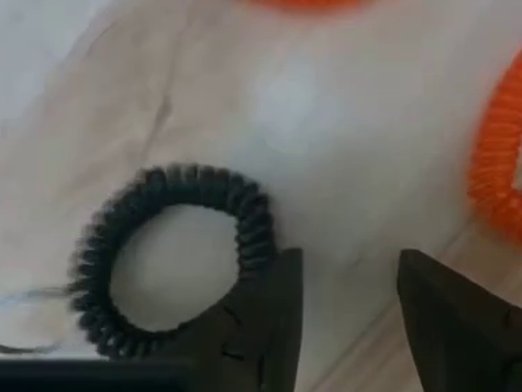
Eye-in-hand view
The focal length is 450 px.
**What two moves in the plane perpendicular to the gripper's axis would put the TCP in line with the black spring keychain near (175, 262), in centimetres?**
Left by 4.5 centimetres, up by 0.1 centimetres

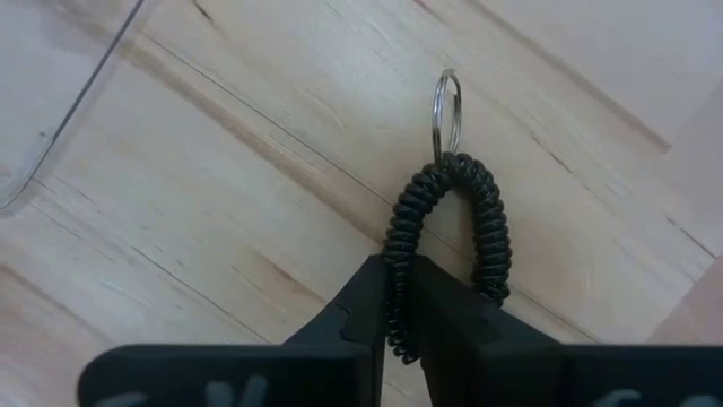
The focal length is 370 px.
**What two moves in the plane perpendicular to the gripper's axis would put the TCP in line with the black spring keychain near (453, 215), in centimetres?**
Right by 1.3 centimetres, up by 1.9 centimetres

